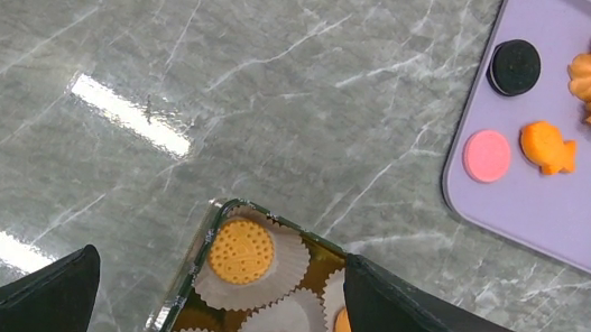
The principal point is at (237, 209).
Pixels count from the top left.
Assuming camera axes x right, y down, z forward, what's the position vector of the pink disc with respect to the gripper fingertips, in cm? [21.7, -6.5, 21.9]
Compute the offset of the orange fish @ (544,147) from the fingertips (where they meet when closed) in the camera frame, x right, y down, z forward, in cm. [26.6, -7.0, 21.8]
